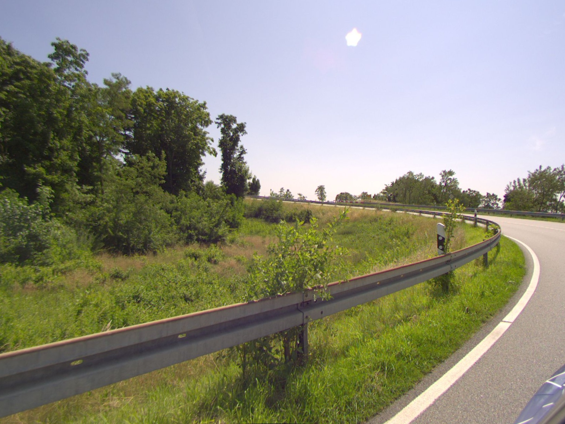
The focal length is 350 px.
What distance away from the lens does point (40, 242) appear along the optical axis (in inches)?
732

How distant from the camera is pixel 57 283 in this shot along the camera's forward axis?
1443 centimetres

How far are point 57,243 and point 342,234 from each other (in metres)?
30.7

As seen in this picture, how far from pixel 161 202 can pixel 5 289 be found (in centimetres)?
1395

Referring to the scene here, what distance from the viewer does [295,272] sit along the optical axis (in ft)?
63.4

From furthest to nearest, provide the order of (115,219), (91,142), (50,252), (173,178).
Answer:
(173,178), (91,142), (115,219), (50,252)

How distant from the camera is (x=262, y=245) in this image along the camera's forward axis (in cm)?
3436

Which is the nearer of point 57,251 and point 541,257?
point 541,257

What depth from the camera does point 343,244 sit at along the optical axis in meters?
34.8

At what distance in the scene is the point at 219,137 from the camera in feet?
180

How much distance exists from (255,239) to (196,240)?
7798mm

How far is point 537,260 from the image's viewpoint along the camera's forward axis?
10.6 m

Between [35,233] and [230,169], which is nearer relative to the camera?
[35,233]

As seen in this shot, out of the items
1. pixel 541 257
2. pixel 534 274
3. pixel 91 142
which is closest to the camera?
pixel 534 274

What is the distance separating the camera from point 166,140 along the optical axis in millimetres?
41488

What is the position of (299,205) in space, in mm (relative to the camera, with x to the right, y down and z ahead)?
(3166, -1200, 67050)

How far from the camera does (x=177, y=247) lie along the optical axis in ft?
92.0

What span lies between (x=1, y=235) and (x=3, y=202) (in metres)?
2.24

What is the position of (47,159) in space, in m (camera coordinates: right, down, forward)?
(-17.06, -3.65, 25.03)

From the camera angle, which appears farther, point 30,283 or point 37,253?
point 37,253

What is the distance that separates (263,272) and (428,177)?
179ft

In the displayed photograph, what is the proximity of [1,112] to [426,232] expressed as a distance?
110 ft

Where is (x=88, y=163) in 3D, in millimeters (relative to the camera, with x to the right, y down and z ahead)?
(-20295, -4879, 36239)
